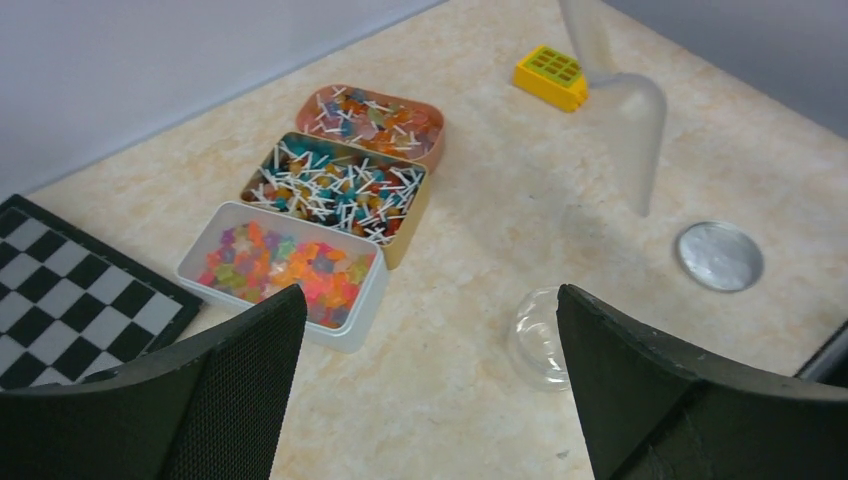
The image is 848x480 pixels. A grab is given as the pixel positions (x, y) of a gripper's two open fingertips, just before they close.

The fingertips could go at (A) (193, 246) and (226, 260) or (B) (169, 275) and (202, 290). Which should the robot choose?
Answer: A

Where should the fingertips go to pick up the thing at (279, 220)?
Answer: [[299, 251], [314, 218]]

